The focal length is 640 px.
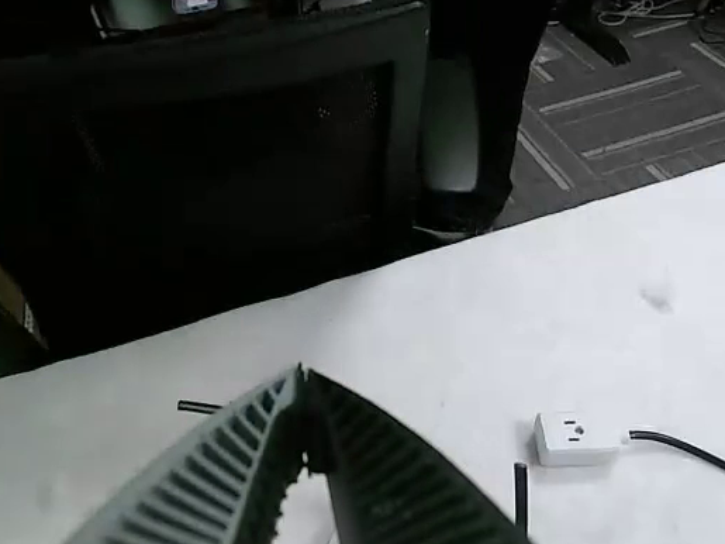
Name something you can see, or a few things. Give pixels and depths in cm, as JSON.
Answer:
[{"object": "dark chair", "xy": [242, 143], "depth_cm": 47.1}]

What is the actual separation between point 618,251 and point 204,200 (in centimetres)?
33.1

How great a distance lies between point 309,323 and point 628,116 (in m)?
1.593

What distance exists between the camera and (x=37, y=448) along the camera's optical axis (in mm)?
429

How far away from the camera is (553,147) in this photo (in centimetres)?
173.1

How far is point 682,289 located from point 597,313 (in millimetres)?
70

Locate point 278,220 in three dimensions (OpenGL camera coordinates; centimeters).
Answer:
(-7.2, 4.4, -54.0)

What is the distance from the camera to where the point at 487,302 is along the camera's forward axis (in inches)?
19.23

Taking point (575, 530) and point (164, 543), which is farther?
point (575, 530)

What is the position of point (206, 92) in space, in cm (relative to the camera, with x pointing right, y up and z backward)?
(-10.4, 12.0, -42.2)

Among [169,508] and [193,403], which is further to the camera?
[193,403]

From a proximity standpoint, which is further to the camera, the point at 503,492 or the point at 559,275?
the point at 559,275

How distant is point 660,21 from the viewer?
208.8 cm

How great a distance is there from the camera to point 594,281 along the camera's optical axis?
50.0cm

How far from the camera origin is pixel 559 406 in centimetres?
42.8

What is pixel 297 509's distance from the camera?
15.55 inches

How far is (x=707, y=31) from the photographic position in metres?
2.039

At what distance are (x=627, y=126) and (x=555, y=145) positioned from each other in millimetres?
211
